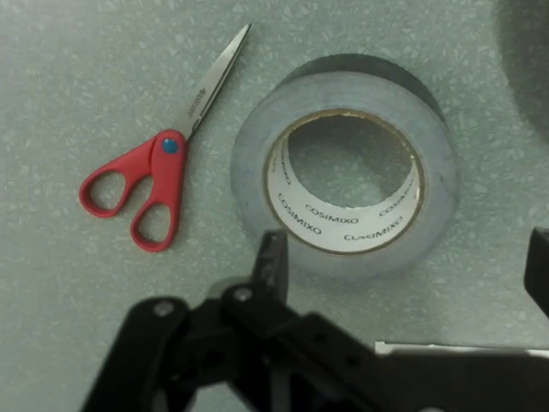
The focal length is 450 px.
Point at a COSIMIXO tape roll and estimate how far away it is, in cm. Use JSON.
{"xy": [349, 242], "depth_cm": 25.6}
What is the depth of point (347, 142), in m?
0.27
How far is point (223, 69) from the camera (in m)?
0.26
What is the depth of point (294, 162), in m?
0.28
